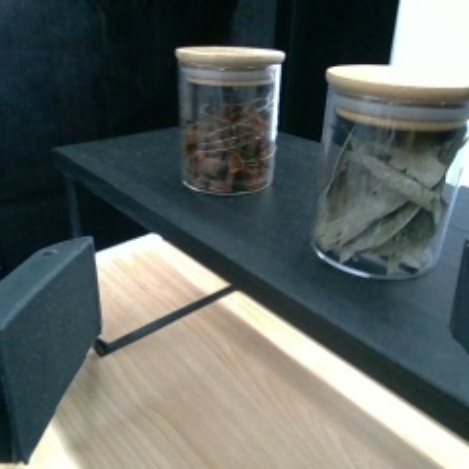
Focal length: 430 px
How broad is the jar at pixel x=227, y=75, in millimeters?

61 millimeters

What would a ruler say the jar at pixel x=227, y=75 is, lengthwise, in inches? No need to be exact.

3 inches

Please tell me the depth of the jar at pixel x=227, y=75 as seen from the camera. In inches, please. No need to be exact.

10 inches

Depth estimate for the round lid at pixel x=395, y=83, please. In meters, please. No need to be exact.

0.16 meters

